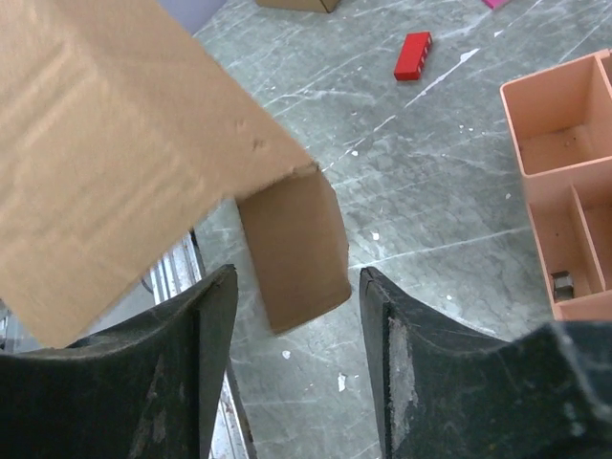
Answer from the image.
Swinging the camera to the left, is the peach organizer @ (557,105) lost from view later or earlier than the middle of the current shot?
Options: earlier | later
earlier
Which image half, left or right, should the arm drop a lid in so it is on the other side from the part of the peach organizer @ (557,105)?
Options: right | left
left
